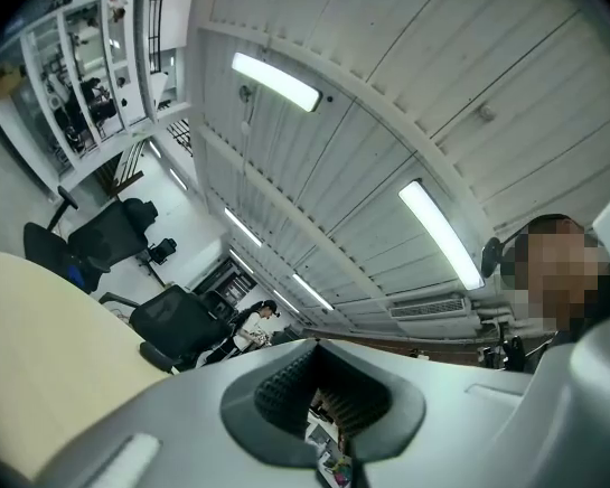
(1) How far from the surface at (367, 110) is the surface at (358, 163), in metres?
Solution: 0.546 m
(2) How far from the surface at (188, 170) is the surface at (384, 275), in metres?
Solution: 5.897 m
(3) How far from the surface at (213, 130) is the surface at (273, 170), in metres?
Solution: 1.752 m
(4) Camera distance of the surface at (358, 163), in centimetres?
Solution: 166.9 cm
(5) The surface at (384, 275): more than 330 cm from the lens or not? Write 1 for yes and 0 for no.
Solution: 0
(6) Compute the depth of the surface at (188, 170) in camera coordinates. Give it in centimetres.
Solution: 447.0 cm
